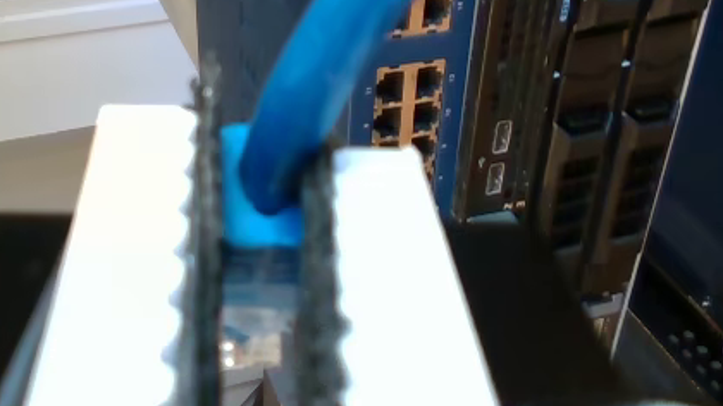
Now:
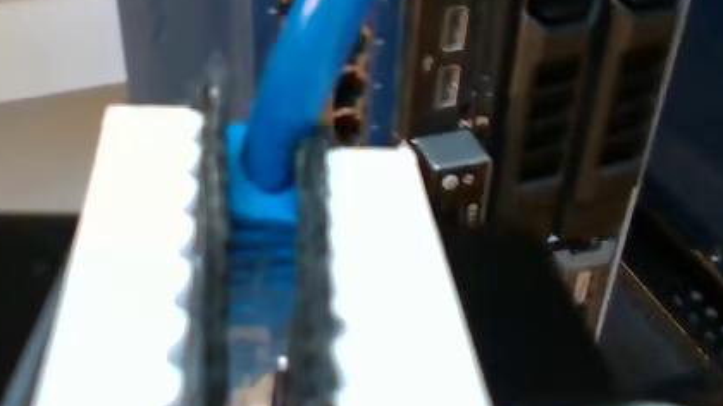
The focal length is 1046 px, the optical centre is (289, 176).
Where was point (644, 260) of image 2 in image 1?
[647, 308]
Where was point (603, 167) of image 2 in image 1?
[614, 238]
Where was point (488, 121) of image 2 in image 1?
[525, 204]
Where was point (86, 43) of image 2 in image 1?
[101, 81]
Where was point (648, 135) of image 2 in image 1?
[649, 213]
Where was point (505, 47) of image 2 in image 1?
[540, 149]
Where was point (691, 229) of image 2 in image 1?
[685, 279]
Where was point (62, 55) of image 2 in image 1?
[78, 93]
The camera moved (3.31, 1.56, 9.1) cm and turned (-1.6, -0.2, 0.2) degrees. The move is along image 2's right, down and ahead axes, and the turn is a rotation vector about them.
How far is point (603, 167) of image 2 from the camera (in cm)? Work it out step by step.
In image 1: (614, 238)
Lens distortion: small
Corrected for the turn = (614, 238) rotated by (1.6, 0.2, -0.2) degrees = (618, 208)
Parallax in y = 208 − 167 = 41 px
Pixels from centre = 208 − 176 = 32 px
Depth = (focal length × move down − pixels from centre × move ahead) / parallax = (1046 × 1.56 − 32 × 9.1) / 41 = (1631.76 − 291.2) / 41 = 1340.56 / 41 = 32.7 cm
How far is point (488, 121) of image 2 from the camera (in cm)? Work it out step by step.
In image 1: (525, 204)
Lens distortion: small
Corrected for the turn = (525, 204) rotated by (1.6, 0.2, -0.2) degrees = (529, 174)
Parallax in y = 174 − 121 = 53 px
Pixels from centre = 174 − 176 = -2 px
Depth = (focal length × move down − pixels from centre × move ahead) / parallax = (1046 × 1.56 − (-2) × 9.1) / 53 = (1631.76 − (-18.2)) / 53 = 1649.96 / 53 = 31.1 cm
